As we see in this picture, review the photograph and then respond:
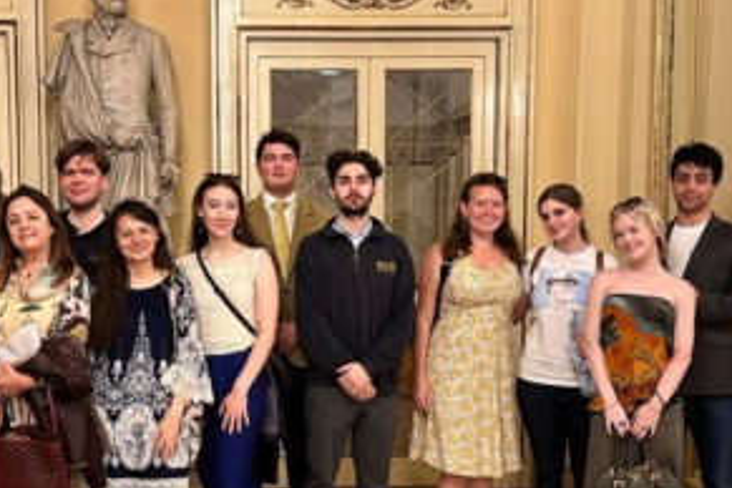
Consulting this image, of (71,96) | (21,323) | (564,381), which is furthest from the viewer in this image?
(71,96)

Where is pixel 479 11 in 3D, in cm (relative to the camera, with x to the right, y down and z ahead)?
(58, -121, 509)

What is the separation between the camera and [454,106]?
17.0ft

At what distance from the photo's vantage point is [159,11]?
4.88 metres

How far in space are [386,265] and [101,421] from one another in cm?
110

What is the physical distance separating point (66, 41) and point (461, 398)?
254 centimetres

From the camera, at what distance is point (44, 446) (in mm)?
2783

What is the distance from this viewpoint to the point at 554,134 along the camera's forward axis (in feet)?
16.9

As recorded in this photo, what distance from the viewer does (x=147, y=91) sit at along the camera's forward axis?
4.59m

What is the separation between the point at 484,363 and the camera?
350 cm

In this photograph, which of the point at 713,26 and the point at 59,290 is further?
the point at 713,26

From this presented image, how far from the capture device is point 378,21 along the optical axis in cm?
502

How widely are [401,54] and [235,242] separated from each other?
88.8 inches

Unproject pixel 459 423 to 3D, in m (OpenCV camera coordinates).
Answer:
(0.33, 0.64, 3.50)

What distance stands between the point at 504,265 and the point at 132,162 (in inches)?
76.5

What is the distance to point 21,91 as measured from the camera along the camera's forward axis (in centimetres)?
478

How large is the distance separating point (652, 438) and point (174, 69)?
295cm

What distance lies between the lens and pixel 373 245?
3.39m

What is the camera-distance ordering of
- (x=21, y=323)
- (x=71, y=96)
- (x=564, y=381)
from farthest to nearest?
(x=71, y=96) → (x=564, y=381) → (x=21, y=323)

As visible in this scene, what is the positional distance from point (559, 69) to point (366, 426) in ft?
8.29

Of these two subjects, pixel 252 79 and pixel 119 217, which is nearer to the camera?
pixel 119 217

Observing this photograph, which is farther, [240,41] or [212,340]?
[240,41]

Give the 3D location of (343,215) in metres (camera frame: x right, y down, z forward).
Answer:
(-0.08, -0.10, 3.40)
